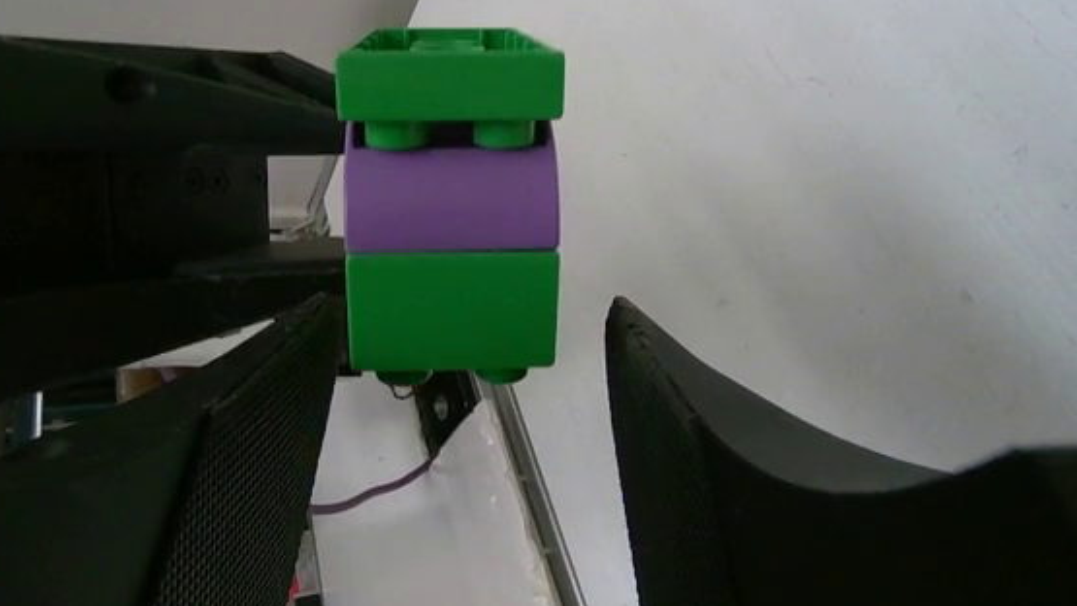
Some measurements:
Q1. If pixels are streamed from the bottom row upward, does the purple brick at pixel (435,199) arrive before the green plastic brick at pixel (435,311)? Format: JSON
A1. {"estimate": "no"}

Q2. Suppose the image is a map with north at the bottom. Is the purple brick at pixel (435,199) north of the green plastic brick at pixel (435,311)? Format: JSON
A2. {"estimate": "no"}

